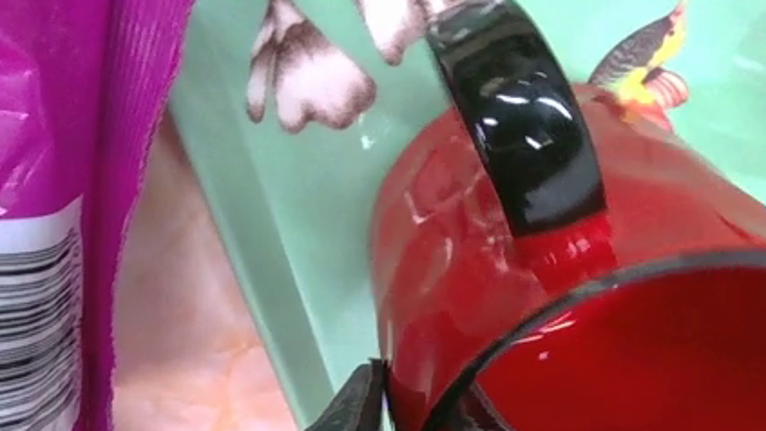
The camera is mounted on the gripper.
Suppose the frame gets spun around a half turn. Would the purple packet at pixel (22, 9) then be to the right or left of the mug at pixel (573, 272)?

Right

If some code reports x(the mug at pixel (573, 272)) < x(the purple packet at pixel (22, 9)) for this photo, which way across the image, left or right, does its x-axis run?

Left

